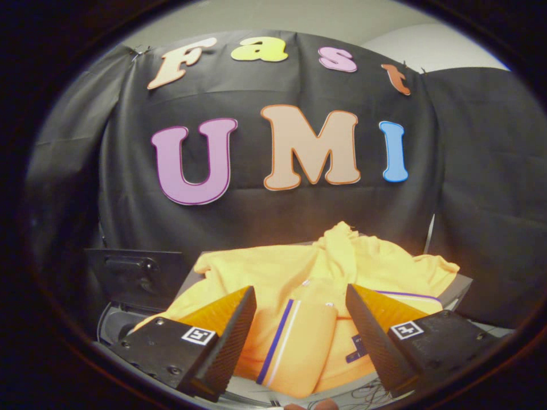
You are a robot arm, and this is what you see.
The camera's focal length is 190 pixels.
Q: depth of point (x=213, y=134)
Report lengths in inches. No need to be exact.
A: 20
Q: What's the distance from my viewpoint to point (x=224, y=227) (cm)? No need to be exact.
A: 58
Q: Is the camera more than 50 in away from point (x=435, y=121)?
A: no
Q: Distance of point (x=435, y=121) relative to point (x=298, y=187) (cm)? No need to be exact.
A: 96
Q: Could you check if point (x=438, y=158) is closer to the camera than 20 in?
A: no
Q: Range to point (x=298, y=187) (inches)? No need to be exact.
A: 23
